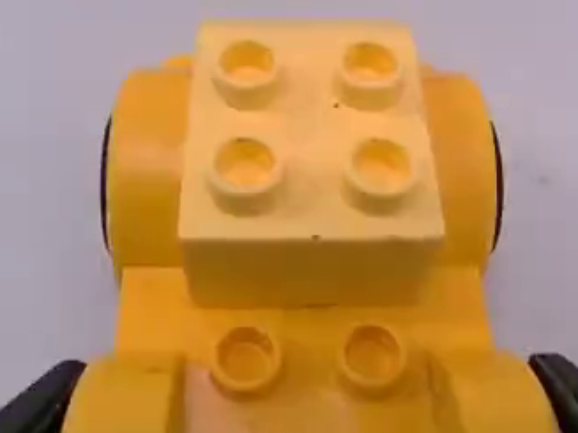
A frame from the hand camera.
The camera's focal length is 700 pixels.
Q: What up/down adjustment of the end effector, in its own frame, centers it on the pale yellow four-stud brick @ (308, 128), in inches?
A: In gripper coordinates, the vertical correction needed to align with the pale yellow four-stud brick @ (308, 128) is 1.4 inches up.
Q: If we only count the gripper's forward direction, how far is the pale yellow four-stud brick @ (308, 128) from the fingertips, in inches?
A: Ignoring sideways offset, the pale yellow four-stud brick @ (308, 128) is ahead of the fingertips along the gripper's pointing direction by 0.4 inches.
